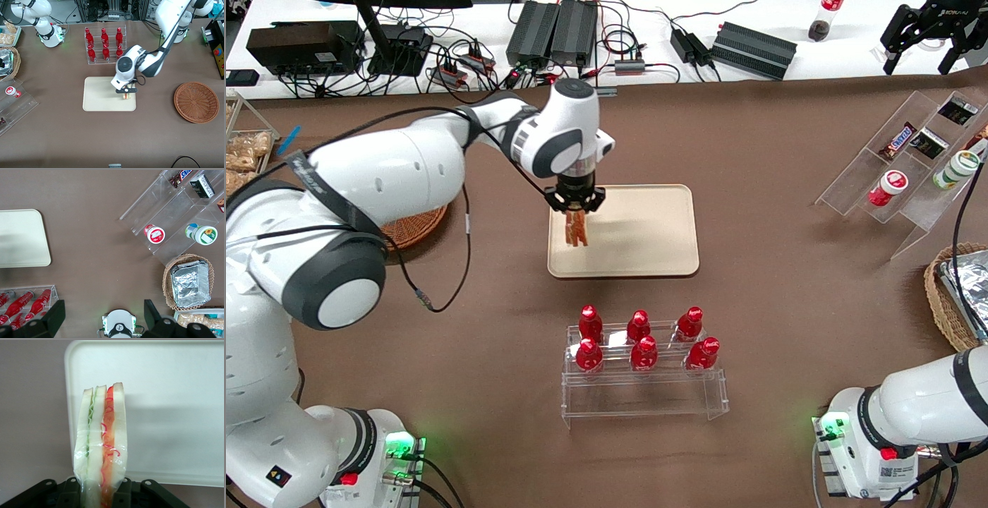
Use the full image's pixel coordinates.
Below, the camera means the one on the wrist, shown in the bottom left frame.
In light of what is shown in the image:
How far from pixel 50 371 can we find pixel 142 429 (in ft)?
0.67

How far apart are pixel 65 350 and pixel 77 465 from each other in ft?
0.69

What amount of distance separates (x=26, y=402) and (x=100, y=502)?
25.2cm

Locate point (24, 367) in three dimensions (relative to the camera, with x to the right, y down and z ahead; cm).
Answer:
(-16.3, -10.6, 24.8)

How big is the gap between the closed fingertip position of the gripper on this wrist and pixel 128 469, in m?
0.14

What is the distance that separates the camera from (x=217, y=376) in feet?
0.75

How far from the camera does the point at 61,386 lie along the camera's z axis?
9.95 inches

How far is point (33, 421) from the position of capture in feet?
0.91

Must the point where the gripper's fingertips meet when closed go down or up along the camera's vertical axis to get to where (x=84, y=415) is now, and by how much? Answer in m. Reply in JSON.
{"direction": "up", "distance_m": 0.062}

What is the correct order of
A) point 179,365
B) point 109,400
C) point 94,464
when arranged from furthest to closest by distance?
point 179,365
point 109,400
point 94,464

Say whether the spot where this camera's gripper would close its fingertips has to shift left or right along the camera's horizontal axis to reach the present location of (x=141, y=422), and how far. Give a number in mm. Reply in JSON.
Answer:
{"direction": "right", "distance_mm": 67}

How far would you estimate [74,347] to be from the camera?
23.0 centimetres

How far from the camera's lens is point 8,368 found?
0.25 m

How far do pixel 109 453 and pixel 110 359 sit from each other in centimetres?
18.1

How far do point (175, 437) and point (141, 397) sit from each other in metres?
0.10

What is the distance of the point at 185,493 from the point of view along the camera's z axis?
0.993 ft

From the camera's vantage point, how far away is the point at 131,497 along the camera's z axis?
3.47 inches

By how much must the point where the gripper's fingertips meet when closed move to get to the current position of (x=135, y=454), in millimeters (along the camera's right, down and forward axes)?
(58, 7, 118)

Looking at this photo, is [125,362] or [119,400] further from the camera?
[125,362]

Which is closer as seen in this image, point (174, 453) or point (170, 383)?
point (170, 383)

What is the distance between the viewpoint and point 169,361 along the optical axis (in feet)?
0.74

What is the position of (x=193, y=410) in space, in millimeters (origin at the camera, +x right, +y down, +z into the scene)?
(149, -28, 248)

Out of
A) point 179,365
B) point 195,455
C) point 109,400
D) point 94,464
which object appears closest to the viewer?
point 94,464

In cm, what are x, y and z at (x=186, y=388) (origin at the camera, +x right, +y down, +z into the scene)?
(12.9, -6.6, 23.8)

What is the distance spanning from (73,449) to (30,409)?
119 millimetres

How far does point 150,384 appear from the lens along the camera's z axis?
0.24 m
